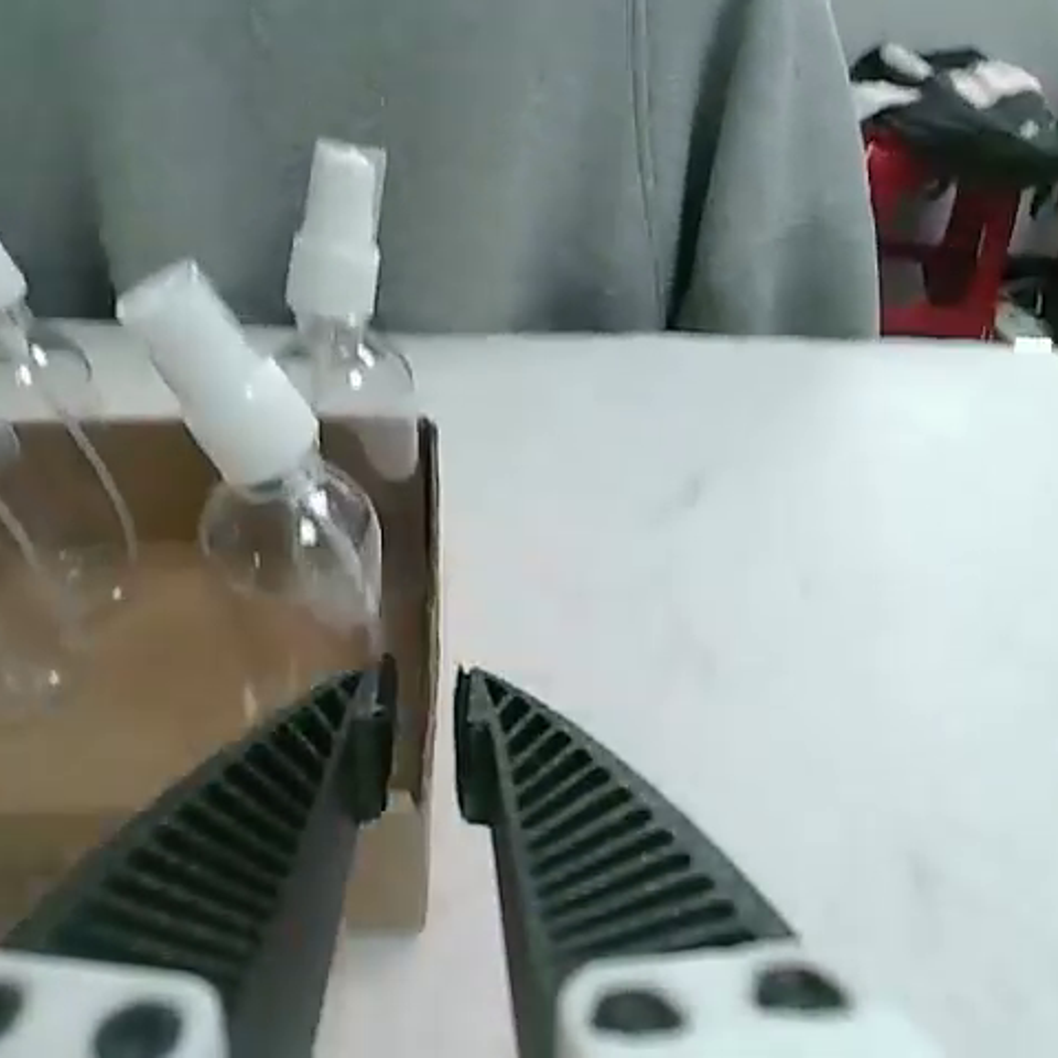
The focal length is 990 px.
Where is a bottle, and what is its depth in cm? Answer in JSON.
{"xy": [347, 369], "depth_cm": 27.4}
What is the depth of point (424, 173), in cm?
47.2
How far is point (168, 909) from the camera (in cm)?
8.9
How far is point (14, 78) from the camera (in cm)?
46.5
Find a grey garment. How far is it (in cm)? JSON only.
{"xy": [611, 164], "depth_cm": 47.2}
